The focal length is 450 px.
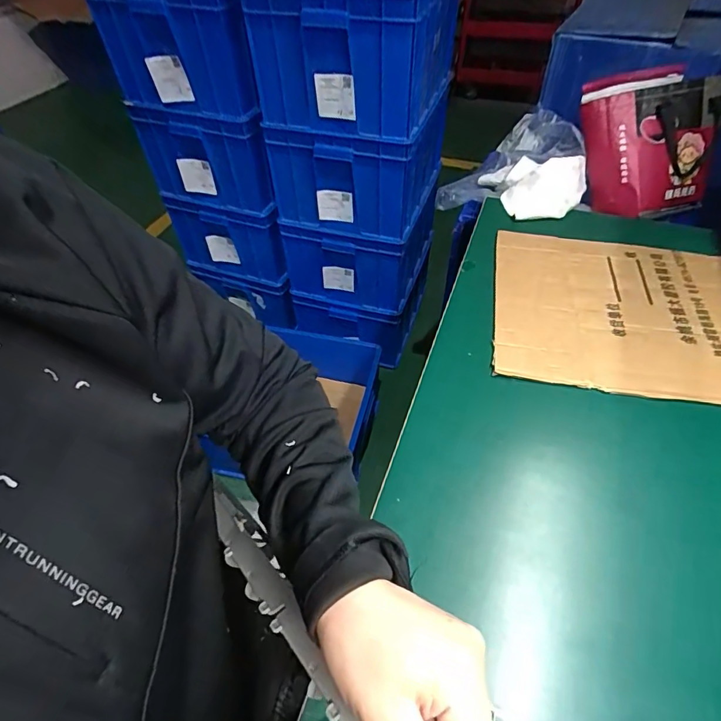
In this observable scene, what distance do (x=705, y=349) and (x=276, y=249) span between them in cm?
120.8

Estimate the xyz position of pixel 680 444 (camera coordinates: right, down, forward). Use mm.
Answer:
(388, 102, 551)

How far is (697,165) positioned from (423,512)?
0.871 m

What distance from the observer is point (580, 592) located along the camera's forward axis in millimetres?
451

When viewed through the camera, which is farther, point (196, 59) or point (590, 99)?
point (196, 59)

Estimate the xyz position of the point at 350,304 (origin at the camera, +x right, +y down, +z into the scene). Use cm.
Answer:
(-3.3, -19.3, 155.9)

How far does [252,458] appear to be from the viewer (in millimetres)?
335

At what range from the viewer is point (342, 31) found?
3.170 feet

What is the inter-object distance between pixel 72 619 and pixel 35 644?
13mm

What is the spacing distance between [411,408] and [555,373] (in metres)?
0.208

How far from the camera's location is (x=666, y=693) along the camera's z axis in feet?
1.311

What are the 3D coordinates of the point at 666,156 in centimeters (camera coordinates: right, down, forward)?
(57.3, -38.2, 84.8)

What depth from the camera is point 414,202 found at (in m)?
1.343

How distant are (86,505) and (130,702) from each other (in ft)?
0.301

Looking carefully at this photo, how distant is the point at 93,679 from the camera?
0.186m

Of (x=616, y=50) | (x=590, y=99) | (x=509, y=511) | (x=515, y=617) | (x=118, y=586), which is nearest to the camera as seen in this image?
(x=118, y=586)

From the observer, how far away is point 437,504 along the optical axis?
1.713 feet

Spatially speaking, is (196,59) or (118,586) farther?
(196,59)

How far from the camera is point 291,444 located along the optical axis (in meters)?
0.319

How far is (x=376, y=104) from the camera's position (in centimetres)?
106.5

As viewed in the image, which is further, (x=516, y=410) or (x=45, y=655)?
(x=516, y=410)

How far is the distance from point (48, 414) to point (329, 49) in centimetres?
109.4

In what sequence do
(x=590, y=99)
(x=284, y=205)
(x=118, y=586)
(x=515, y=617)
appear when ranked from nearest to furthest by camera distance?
(x=118, y=586)
(x=515, y=617)
(x=590, y=99)
(x=284, y=205)
